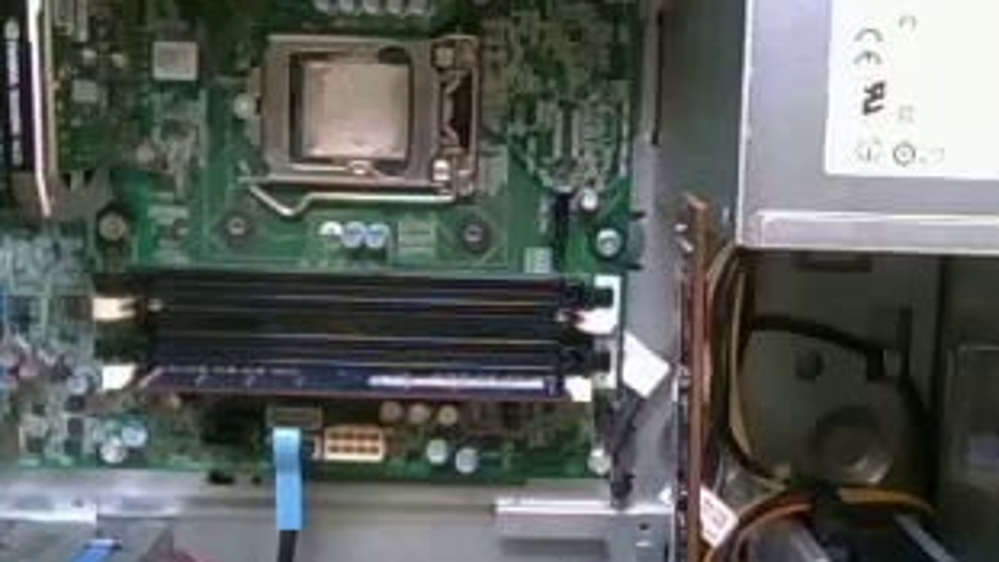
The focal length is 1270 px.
What's the grasp width for the CPU socket? About 46 mm across.
What's the physical length of the CPU socket? Looks like 66 mm.
What's the depth of the CPU socket in this frame? Depth: 397 mm.
